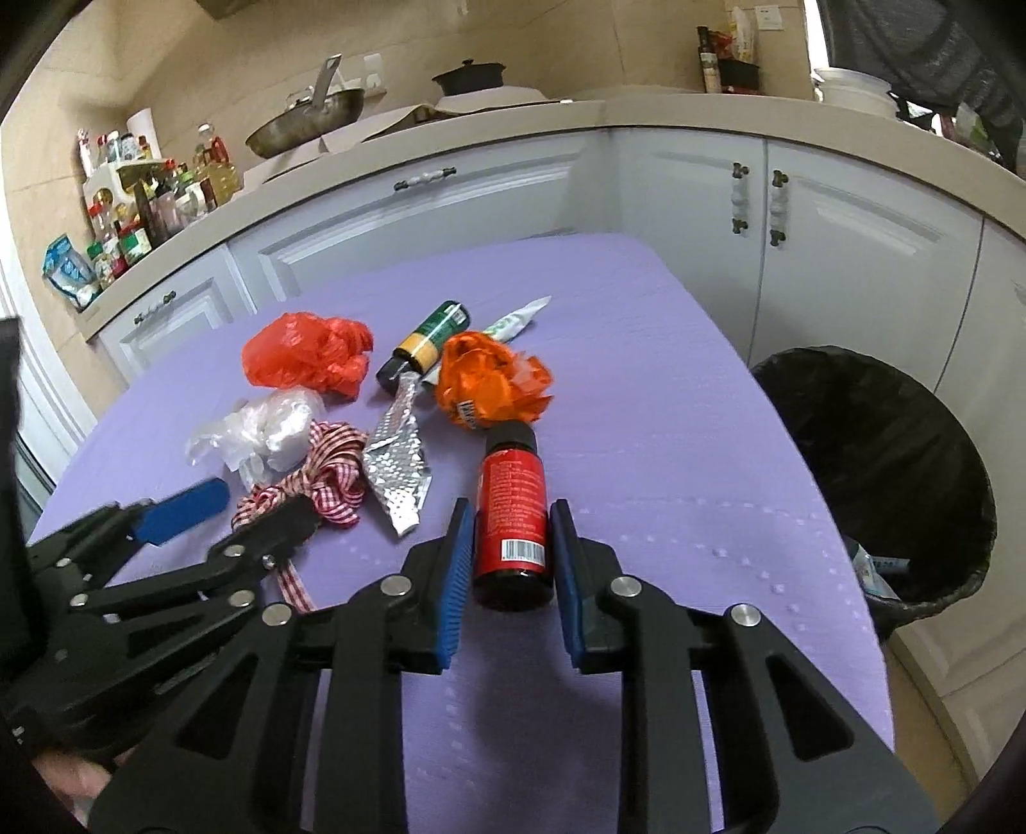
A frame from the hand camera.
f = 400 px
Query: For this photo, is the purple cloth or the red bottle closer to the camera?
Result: the red bottle
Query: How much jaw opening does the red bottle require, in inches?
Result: 0.8 inches
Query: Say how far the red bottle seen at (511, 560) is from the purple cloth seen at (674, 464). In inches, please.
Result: 3.3 inches
